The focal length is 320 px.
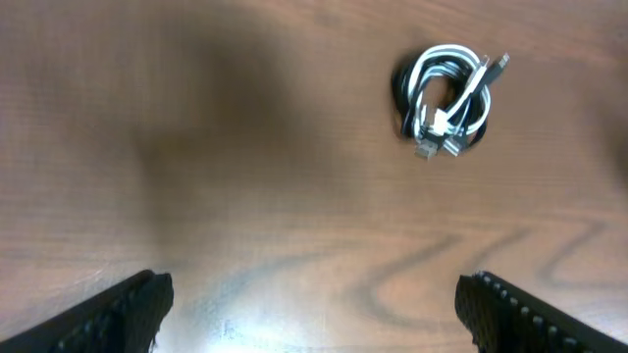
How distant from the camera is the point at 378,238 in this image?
250 mm

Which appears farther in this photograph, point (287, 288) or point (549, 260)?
point (549, 260)

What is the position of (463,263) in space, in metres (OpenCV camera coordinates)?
(0.126, 0.074, 0.272)

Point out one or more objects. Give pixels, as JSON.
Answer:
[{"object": "cables", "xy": [446, 93]}]

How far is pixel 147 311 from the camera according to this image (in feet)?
0.29

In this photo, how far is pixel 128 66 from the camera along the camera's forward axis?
20.7cm

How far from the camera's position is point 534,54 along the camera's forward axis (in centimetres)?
33.4

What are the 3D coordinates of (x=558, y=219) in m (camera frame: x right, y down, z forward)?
(0.242, 0.042, 0.315)

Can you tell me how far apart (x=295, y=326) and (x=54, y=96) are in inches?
8.38

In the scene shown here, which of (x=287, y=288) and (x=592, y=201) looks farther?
(x=592, y=201)

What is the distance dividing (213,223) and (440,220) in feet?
0.60

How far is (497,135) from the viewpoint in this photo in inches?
11.91

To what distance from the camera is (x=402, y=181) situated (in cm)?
26.3

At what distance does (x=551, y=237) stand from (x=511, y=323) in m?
0.30

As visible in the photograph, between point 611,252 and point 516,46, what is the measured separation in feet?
0.79

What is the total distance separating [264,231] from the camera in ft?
0.73

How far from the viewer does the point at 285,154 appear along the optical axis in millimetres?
234

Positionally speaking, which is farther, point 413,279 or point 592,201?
point 592,201
